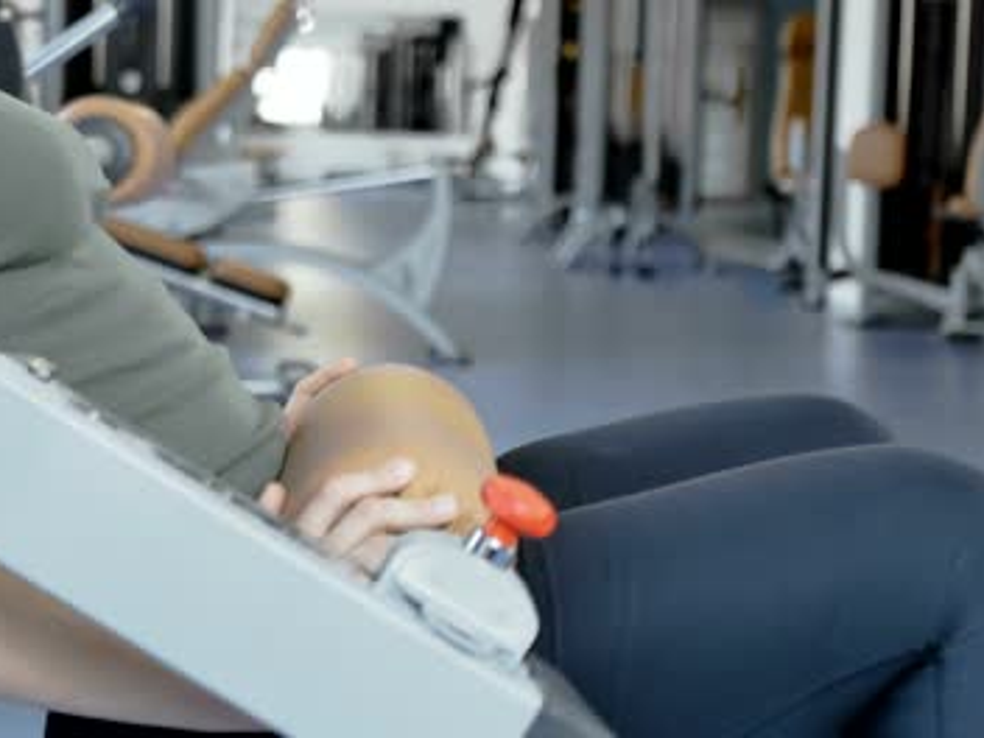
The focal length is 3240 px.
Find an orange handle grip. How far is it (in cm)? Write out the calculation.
Location: (518, 510)
Edge pixels: (485, 487), (552, 532)
Size in the image = √((552 − 485)² + (532 − 487)²) = 81 px
True size ≈ 5.5 cm
Depth = focal length × true size ÷ size in the image = 3240 × 5.5 ÷ 81 = 220.0 cm
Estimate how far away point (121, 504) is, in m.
2.087
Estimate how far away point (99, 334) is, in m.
2.538
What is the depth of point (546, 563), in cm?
254.6
